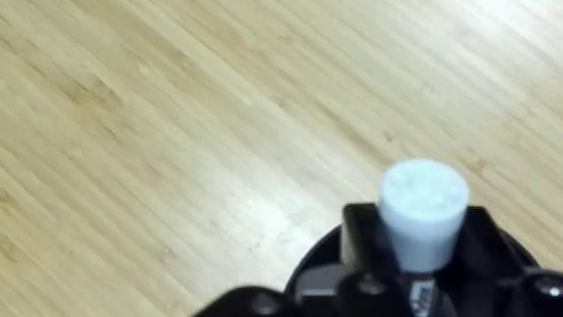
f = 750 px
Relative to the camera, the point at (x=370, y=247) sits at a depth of 5.7 in.
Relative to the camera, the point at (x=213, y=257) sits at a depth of 13.9 in.
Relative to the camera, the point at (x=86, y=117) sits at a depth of 14.7 in.
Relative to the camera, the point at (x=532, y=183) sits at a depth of 13.6 in.
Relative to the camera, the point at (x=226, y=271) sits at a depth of 13.8 in.
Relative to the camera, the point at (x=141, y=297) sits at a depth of 13.9 in.
